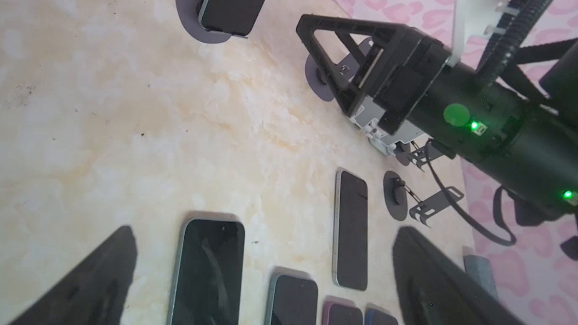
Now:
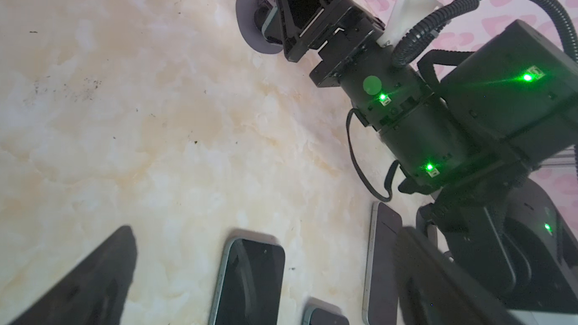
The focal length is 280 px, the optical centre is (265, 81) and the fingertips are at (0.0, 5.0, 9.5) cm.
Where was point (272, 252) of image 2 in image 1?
[235, 229]
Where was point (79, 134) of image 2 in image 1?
[16, 139]
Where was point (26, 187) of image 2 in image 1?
out of view
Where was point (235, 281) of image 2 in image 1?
[193, 259]
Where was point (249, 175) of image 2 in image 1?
[202, 160]
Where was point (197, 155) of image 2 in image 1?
[145, 147]
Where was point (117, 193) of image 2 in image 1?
[62, 191]
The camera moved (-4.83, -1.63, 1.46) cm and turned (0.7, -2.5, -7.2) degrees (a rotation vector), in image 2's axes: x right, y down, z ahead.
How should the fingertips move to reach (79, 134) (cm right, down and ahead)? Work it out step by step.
Same point in image 1: (16, 139)
Lens distortion: small
Corrected for the turn = (16, 139) rotated by (-0.7, 2.5, 7.2) degrees = (31, 111)
Shift in x = 31 − 79 = -48 px
Pixels from centre = 31 − 265 = -234 px
Depth = (focal length × move right − pixels from centre × move ahead) / shift = (280 × (-4.83) − (-234) × 1.46) / (-48) = (-1352.4 − (-341.64)) / (-48) = -1010.76 / (-48) = 21.1 cm
Right of the camera ≈ -14.0 cm
Down from the camera ≈ 3.7 cm
From the fingertips = (right, down, depth) − fingertips = (-14.0, 3.7, 21.1) − (0.0, 5.0, 9.5) = (-14.0, -1.3, 11.6) cm
Between the fingers? no
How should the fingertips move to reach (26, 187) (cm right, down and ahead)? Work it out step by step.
Same point in image 1: out of view, so can't triangulate
Depth by eye ≈ 18.4 cm
Right of the camera ≈ -15.7 cm
Down from the camera ≈ 6.5 cm
From the fingertips = (right, down, depth) − fingertips = (-15.7, 6.5, 18.4) − (0.0, 5.0, 9.5) = (-15.7, 1.5, 8.9) cm
Between the fingers? no
